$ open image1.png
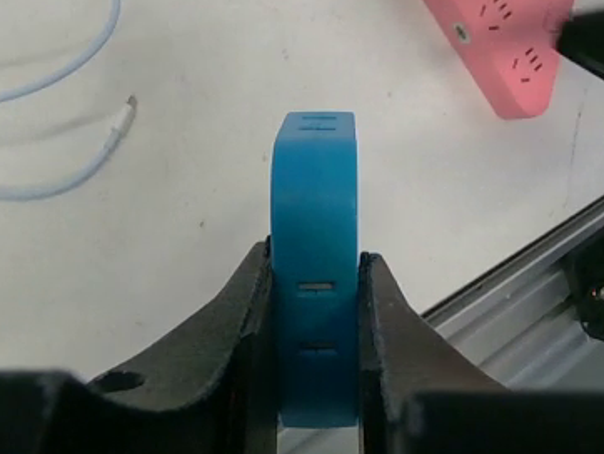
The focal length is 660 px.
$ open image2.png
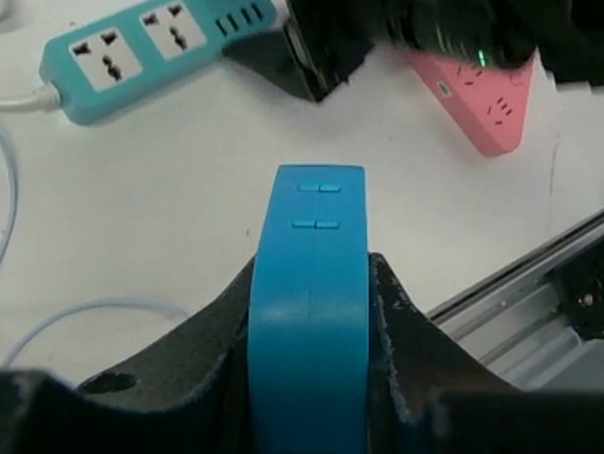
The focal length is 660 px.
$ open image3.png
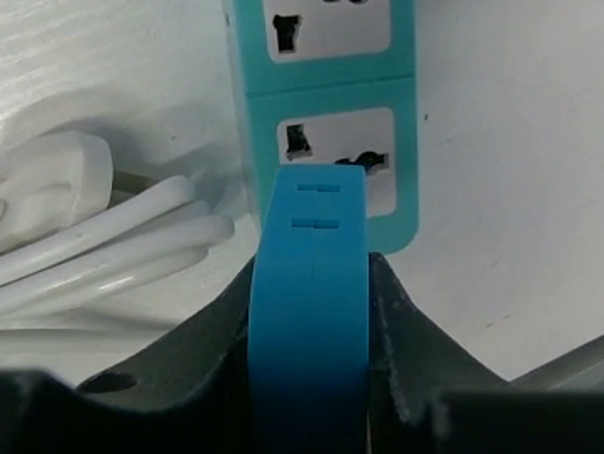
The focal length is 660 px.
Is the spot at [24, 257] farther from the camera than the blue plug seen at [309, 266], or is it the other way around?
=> the spot at [24, 257]
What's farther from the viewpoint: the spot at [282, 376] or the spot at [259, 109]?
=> the spot at [259, 109]
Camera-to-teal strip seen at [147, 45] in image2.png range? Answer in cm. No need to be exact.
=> approximately 42 cm
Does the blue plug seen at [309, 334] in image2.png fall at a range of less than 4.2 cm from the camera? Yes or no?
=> no
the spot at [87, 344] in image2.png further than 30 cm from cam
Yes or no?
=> yes
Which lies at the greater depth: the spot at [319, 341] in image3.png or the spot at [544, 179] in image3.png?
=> the spot at [544, 179] in image3.png
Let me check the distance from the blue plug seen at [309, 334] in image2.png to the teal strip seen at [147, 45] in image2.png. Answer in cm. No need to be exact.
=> approximately 36 cm
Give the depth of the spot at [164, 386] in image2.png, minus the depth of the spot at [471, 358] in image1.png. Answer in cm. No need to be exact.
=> -36 cm
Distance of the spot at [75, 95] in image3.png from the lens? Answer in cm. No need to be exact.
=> approximately 19 cm
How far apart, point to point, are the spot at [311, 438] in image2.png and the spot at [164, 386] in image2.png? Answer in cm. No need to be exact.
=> approximately 3 cm
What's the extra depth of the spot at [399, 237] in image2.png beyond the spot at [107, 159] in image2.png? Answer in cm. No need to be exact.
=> approximately 8 cm
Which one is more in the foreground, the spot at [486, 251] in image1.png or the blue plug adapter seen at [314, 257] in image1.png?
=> the blue plug adapter seen at [314, 257] in image1.png
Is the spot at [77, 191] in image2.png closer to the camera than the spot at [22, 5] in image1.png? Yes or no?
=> no
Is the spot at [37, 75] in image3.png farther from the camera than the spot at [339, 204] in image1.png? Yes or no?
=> yes
